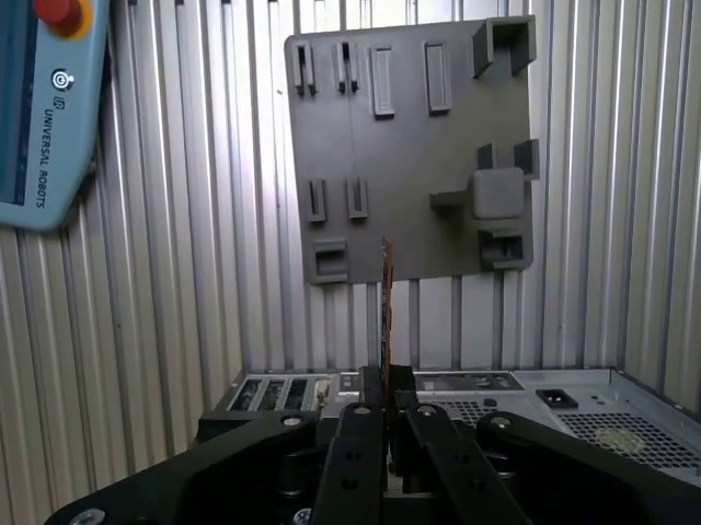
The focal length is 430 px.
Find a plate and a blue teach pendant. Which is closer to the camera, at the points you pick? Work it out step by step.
Plate: pixel (405, 142), depth ~ 37.5 cm
Blue teach pendant: pixel (44, 108), depth ~ 34.0 cm
Compare the depths: 34.0 < 37.5
Closer: blue teach pendant
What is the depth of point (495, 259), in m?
0.37
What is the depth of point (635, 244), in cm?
39.3
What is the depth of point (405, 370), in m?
0.15
